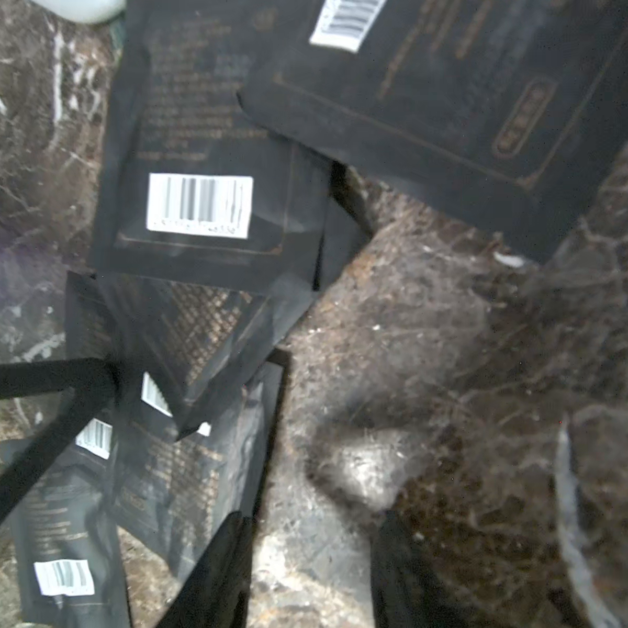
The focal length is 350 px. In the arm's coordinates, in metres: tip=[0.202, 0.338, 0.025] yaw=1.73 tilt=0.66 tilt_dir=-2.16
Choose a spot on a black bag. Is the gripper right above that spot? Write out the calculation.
Black bag: pixel (484, 103)
Where the gripper would land: (328, 501)
Gap right in the image ≈ 0.041 m
Gap up in the image ≈ 0.093 m
Image right, in the arm's axes = (cos(yaw), sin(yaw)) = (cos(1.73), sin(1.73)) = (-0.159, 0.987)
Image up, in the arm's axes = (-sin(yaw), cos(yaw)) = (-0.987, -0.159)
Move = gap right × image right + gap up × image up = 0.041 × (-0.159, 0.987) + 0.093 × (-0.987, -0.159) = (-0.098, 0.026) m
Target = tip + move = (0.202, 0.338) + (-0.098, 0.026) = (0.104, 0.364) m
Distance to move = √((-0.098)² + 0.026²) = 0.101 m
Lined up (within 0.02 m)? 0.101 ≥ 0.02, so no
